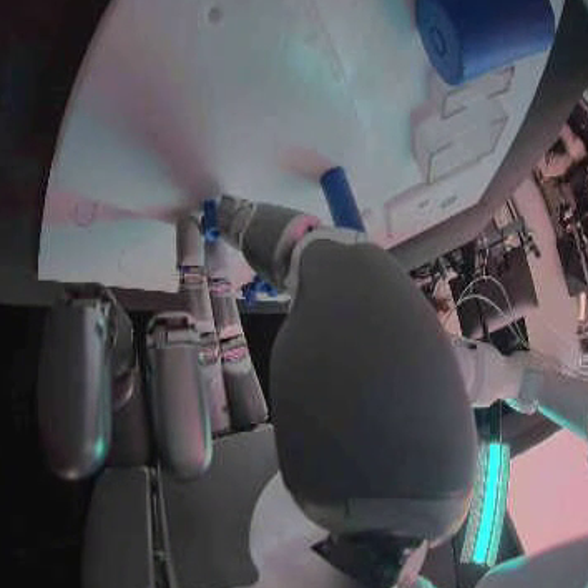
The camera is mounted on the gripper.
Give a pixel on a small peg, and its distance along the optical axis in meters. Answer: (x=343, y=198), 0.12 m
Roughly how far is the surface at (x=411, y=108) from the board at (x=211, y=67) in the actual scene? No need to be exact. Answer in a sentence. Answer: The 3D distance between the surface at (x=411, y=108) and the board at (x=211, y=67) comes to 0.11 m.
